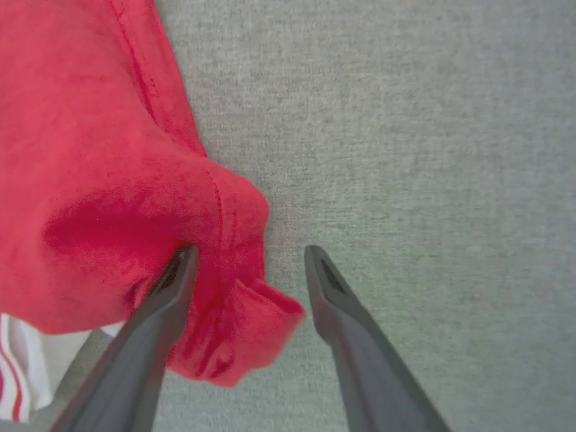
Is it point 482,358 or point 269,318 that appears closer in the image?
point 269,318

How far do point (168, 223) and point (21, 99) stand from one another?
0.066m

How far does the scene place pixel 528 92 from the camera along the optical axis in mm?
120

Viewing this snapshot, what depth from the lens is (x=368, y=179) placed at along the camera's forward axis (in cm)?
11.6

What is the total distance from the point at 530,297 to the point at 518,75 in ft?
0.280

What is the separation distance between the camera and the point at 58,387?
11.6cm

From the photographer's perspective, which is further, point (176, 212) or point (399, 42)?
point (399, 42)

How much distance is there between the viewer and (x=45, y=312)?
7.8 centimetres

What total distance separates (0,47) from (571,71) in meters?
0.215

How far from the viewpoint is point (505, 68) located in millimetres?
120

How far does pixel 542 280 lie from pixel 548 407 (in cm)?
5.5

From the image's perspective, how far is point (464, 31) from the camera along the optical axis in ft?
0.393

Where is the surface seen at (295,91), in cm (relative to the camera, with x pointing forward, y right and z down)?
(11.4, 0.3, -4.8)

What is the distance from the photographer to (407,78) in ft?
0.384

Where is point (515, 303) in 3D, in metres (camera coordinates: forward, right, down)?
(0.122, 0.087, 0.034)

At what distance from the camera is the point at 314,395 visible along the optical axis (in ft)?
0.402

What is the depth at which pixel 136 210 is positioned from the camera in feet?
0.270

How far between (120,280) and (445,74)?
136 mm

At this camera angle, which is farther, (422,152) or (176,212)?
(422,152)

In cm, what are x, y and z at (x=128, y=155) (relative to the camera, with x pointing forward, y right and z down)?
(8.2, -4.7, -1.8)

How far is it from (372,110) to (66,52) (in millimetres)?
111
